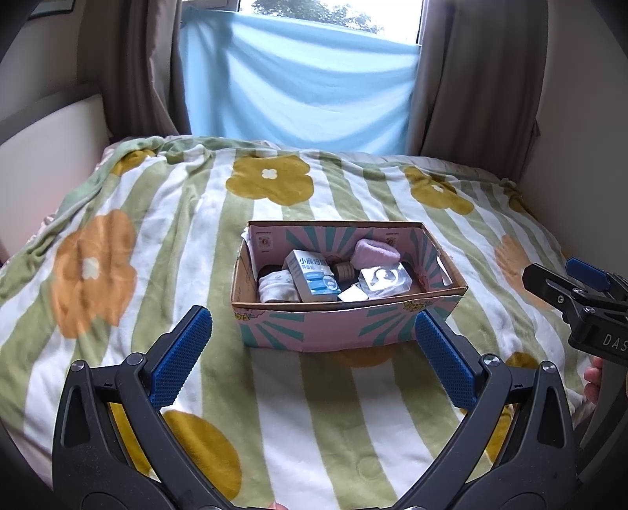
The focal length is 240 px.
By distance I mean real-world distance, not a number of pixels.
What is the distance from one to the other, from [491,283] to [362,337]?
34.4cm

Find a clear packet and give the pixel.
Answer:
(387,279)

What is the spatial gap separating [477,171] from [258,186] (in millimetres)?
953

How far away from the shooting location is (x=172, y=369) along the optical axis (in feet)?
0.24

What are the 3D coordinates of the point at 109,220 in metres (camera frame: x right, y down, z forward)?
(-0.405, -0.043, 0.355)

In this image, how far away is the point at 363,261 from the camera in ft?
1.27

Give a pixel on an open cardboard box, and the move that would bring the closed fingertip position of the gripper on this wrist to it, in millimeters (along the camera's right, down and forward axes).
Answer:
(345, 325), offset (43, 67, 149)

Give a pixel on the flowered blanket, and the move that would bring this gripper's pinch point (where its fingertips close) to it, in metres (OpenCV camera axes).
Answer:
(156,235), offset (-0.303, -0.048, 0.271)

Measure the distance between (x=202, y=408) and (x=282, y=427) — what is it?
0.10 m

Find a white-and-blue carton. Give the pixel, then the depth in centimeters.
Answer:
(314, 276), 35.5 centimeters

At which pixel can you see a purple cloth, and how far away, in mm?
(376, 251), 380 mm

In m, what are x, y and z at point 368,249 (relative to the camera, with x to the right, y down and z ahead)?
(0.092, 0.012, 0.381)

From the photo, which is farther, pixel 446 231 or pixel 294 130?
pixel 294 130

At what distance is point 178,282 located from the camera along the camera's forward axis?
358 millimetres

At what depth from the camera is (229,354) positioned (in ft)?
0.95

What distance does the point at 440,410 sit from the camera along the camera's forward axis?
0.778ft

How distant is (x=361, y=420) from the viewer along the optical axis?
0.786ft

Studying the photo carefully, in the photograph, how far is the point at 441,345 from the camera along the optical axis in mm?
82

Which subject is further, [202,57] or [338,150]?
[338,150]

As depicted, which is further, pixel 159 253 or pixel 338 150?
pixel 338 150

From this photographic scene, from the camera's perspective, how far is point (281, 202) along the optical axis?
54.1 centimetres

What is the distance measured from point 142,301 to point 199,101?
73.9 cm
